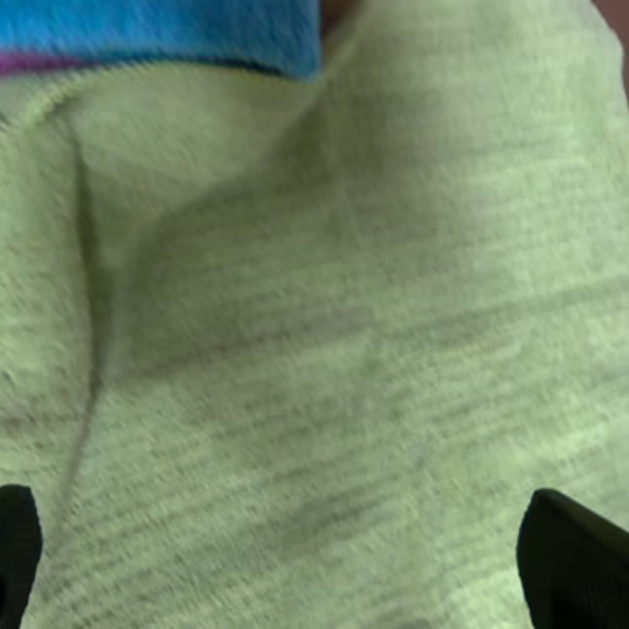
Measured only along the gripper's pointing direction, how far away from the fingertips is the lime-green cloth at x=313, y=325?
About 12.4 centimetres.

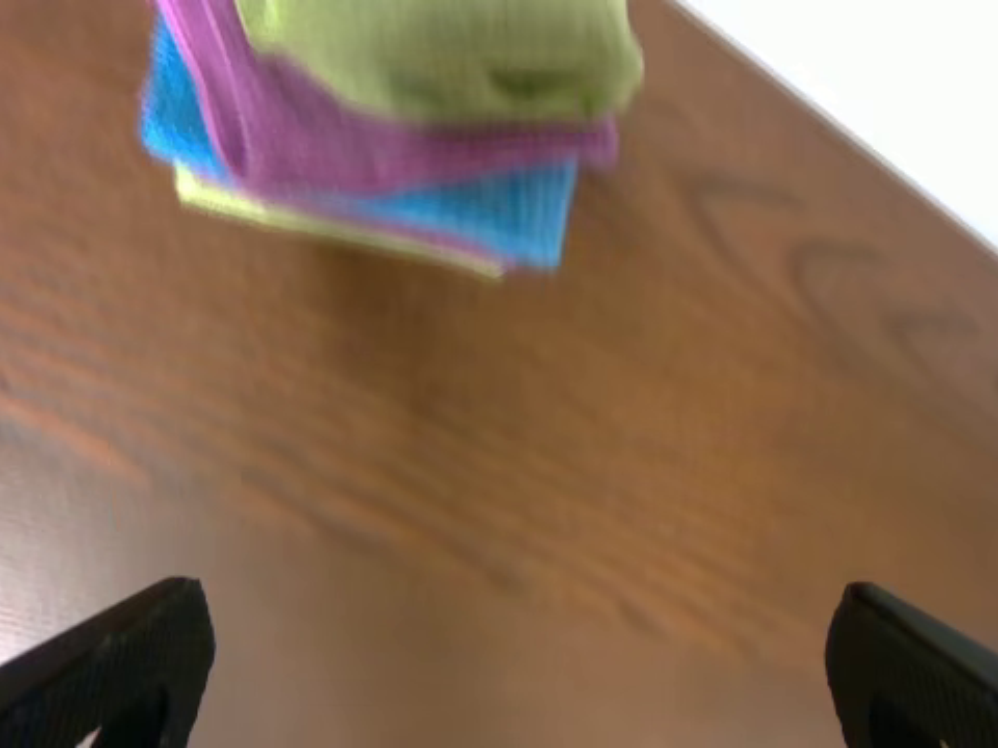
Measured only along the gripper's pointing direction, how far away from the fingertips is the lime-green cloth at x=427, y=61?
About 15.1 centimetres.

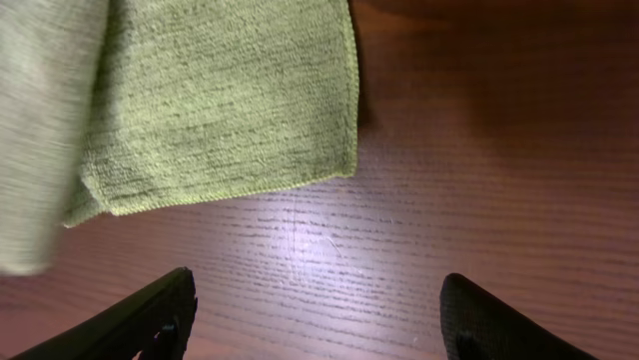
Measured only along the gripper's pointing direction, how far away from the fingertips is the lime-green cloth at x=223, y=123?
About 8.2 centimetres.

